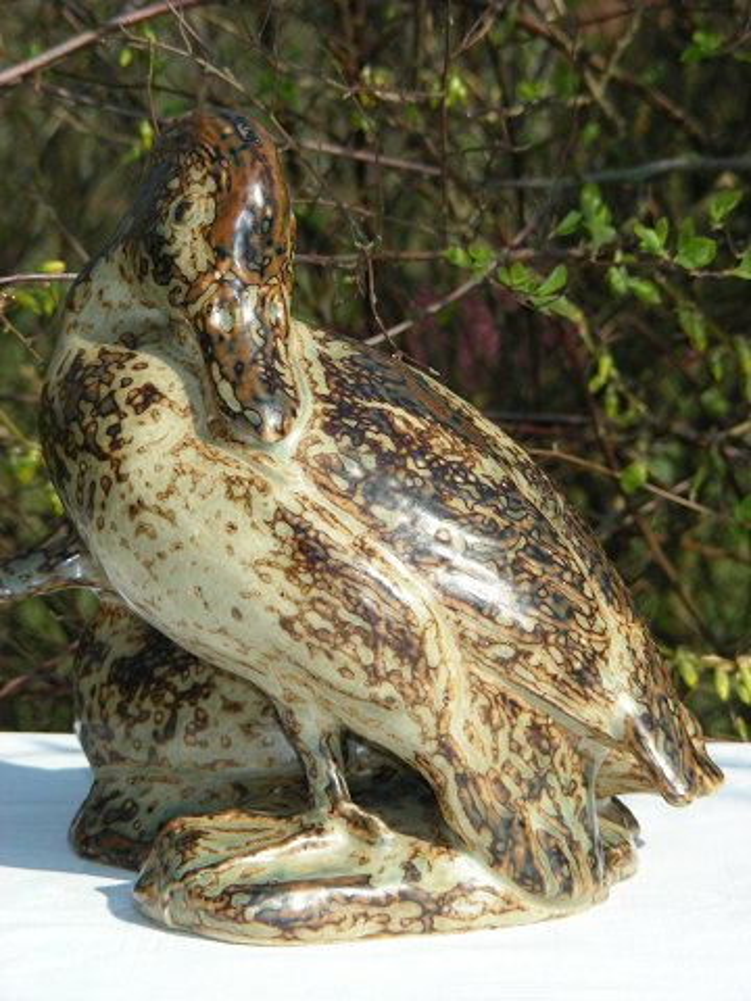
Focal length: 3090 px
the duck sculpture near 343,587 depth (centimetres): 100.0
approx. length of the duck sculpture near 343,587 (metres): 0.270
